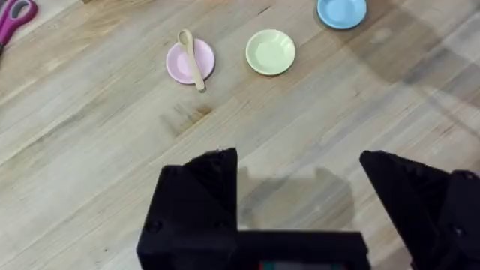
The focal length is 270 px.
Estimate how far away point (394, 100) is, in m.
0.42
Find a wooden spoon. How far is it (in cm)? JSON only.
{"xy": [185, 37], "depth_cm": 46.2}
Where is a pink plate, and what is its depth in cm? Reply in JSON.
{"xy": [177, 62], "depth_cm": 45.0}
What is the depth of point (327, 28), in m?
0.45
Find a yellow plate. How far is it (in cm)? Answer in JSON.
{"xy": [271, 45], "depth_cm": 44.9}
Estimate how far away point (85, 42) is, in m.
0.47
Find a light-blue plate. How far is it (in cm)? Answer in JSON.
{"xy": [342, 13], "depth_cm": 45.3}
